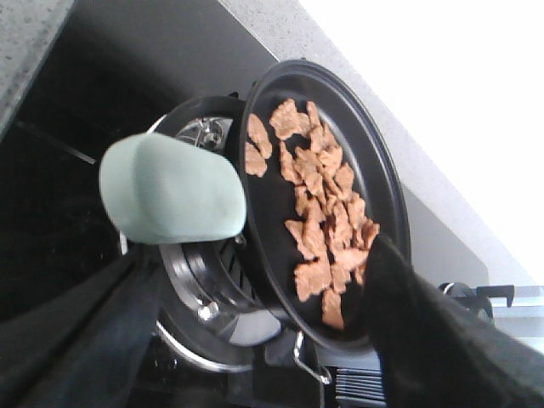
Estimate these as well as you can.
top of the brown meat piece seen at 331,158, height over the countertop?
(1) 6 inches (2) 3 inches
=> 2
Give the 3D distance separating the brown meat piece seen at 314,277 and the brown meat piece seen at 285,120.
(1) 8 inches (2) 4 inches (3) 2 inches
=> 2
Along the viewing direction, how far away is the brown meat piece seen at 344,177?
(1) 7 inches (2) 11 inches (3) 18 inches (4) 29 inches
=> 2
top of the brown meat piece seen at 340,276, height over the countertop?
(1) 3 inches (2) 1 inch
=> 1
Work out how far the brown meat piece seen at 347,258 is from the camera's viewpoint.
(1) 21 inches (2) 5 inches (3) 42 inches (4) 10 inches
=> 4
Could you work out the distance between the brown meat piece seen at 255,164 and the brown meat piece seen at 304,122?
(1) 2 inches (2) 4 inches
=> 1
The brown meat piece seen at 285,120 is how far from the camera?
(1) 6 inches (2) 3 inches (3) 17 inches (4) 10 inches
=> 4
